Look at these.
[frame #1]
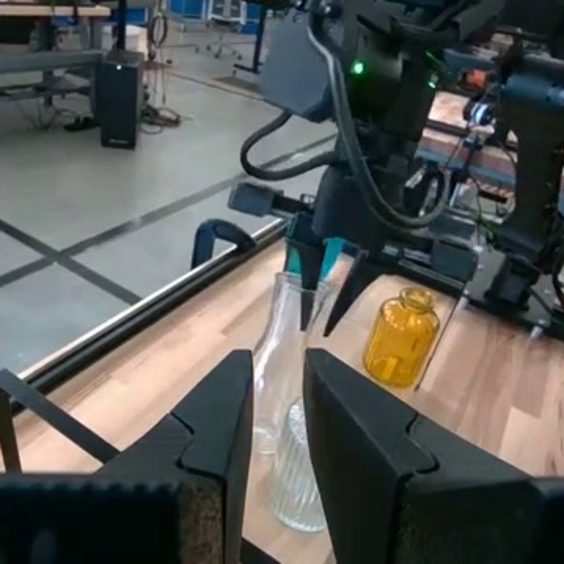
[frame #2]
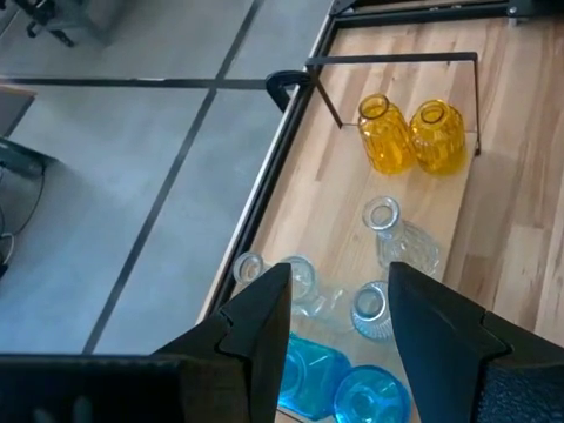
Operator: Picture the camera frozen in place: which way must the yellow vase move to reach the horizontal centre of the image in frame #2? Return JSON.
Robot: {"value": "left"}
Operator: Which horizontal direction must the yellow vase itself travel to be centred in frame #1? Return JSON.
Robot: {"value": "left"}
